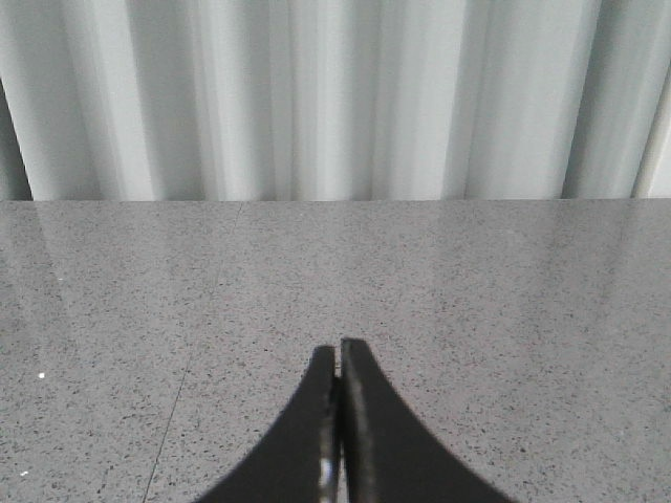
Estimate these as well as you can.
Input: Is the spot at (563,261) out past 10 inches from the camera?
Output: Yes.
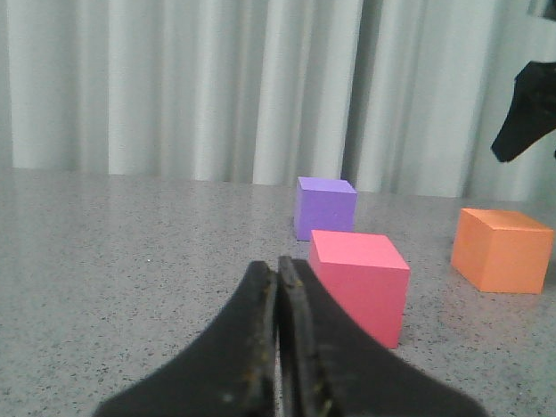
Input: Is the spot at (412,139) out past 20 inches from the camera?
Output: Yes.
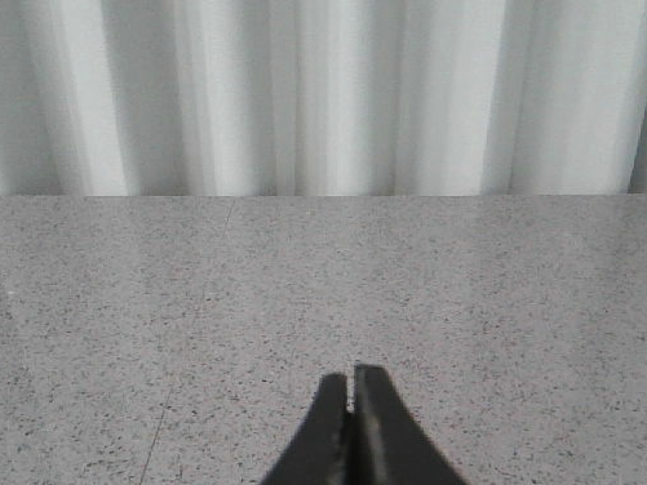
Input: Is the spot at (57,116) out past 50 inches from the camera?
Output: No.
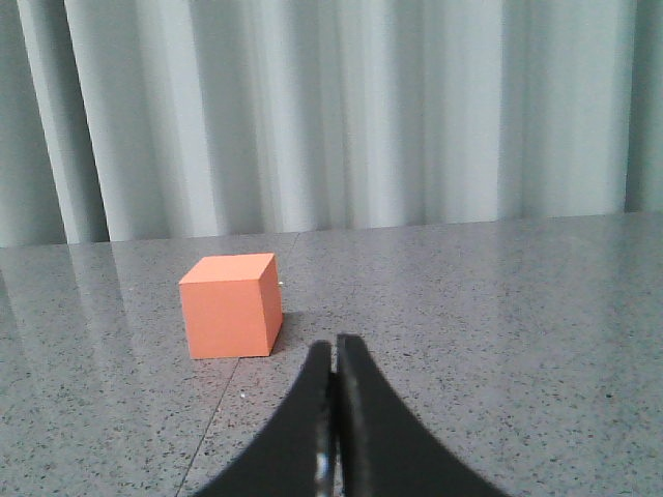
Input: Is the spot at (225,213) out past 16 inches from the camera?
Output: Yes.
